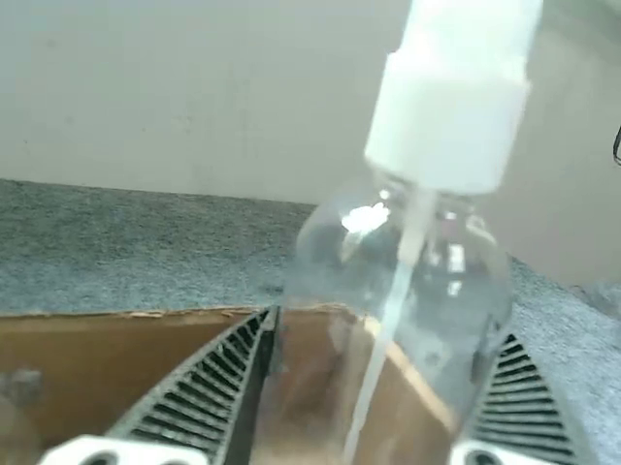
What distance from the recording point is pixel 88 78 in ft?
1.740

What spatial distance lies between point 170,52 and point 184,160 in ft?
0.466

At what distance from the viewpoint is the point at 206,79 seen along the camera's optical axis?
22.67 inches

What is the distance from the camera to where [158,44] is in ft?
1.761

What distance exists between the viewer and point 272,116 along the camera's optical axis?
0.631m

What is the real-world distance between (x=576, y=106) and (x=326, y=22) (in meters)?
0.427

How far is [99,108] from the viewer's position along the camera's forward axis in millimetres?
551

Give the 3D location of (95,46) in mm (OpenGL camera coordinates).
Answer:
(-267, 220, -515)

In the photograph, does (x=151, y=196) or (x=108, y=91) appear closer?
(x=108, y=91)

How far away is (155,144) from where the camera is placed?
1.956 ft

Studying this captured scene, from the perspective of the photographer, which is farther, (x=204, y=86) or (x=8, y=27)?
(x=204, y=86)

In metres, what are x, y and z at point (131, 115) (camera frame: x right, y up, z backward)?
(-0.247, 0.151, -0.567)

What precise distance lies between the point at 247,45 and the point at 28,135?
294 millimetres

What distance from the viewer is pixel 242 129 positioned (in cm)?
62.5

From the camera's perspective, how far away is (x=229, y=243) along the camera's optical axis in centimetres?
56.0

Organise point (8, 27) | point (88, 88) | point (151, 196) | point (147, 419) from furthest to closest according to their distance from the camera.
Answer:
1. point (151, 196)
2. point (88, 88)
3. point (8, 27)
4. point (147, 419)

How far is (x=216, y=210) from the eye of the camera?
62.9 centimetres

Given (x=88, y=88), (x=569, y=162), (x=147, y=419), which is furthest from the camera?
(x=569, y=162)

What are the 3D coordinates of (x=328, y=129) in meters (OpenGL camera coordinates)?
(0.009, 0.159, -0.671)

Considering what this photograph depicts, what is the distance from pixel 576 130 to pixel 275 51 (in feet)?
1.682

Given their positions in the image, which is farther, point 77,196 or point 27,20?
point 77,196

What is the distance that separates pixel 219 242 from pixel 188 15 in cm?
27.9

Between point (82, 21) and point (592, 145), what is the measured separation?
79.0cm
